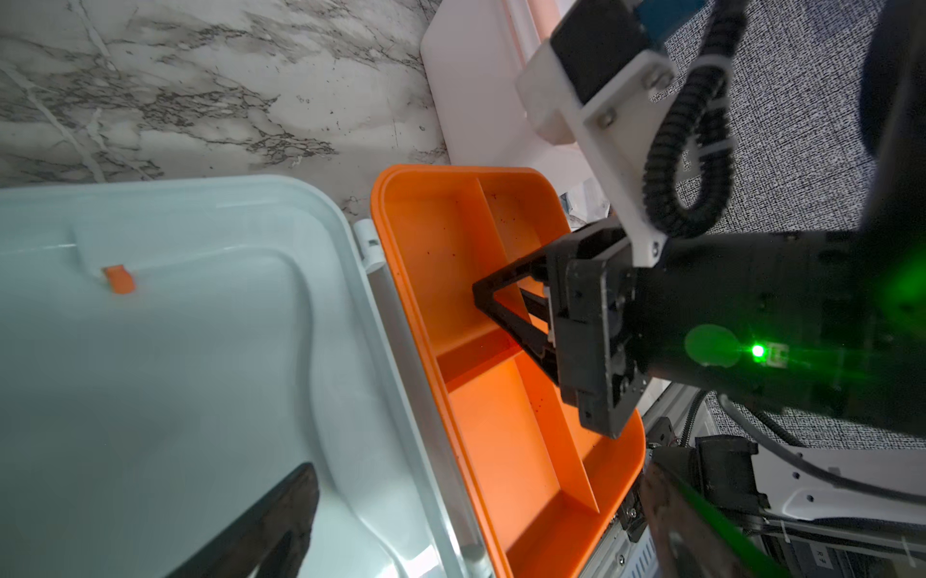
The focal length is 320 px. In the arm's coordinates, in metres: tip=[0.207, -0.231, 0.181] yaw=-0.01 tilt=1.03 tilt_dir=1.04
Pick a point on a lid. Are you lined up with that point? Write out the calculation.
Lid: pixel (197, 364)
Where the gripper would land if it went straight down: (389, 463)
Offset right in the picture ≈ -0.070 m
Offset up in the picture ≈ 0.033 m
Picture right, in the arm's axes = (cos(yaw), sin(yaw)) = (cos(-0.01), sin(-0.01)) = (1.000, -0.010)
Picture up, in the arm's axes = (-sin(yaw), cos(yaw)) = (0.010, 1.000)
Move = offset right × picture right + offset up × picture up = -0.070 × (1.000, -0.010) + 0.033 × (0.010, 1.000) = (-0.070, 0.034) m
Goal = tip + move = (0.207, -0.231) + (-0.070, 0.034) = (0.137, -0.197) m
Length of the move = √((-0.070)² + 0.034²) = 0.078 m
Lined up (within 0.02 m)? 0.078 ≥ 0.02, so no
